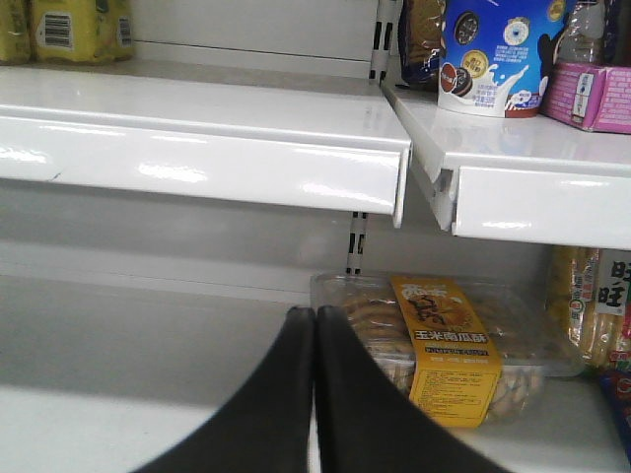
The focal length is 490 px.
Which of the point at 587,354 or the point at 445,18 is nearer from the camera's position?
the point at 445,18

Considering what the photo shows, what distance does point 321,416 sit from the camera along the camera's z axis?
97mm

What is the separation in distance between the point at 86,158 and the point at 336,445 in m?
0.199

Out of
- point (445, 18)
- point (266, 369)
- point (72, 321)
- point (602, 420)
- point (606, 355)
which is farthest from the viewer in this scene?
point (72, 321)

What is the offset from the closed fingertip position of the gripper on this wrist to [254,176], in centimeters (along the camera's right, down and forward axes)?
(-2.7, -5.0, 10.1)

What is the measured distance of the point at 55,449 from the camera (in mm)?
410

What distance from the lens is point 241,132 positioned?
225mm

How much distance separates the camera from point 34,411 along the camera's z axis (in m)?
0.447

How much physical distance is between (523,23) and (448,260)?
1.205ft

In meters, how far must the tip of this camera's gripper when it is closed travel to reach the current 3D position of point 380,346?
0.321

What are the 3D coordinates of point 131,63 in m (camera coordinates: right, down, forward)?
(-0.181, -0.156, 0.488)

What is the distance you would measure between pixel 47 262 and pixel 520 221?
639 mm

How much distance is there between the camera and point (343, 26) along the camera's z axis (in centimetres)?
52.7

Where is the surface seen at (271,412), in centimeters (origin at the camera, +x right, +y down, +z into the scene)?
(-0.6, 2.9, 7.3)

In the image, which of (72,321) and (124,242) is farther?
(124,242)

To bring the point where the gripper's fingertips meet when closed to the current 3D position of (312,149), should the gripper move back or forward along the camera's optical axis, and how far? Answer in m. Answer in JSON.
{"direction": "forward", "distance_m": 0.099}

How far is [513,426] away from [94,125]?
17.56 inches

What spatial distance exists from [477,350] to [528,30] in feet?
0.854

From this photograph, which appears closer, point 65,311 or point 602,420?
point 602,420

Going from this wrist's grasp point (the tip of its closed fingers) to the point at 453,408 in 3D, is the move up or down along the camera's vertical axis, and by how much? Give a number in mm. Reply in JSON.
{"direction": "down", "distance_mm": 136}

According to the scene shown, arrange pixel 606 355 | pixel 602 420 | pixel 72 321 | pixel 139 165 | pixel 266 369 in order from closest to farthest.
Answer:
1. pixel 266 369
2. pixel 139 165
3. pixel 602 420
4. pixel 606 355
5. pixel 72 321

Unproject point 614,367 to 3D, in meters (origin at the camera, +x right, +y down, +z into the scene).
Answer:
(0.319, 0.156, 0.524)

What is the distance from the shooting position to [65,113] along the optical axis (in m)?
0.229

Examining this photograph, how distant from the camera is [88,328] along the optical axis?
57.4 cm

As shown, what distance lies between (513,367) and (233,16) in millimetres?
443

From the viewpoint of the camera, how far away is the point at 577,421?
1.571ft

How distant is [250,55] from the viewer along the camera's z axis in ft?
1.782
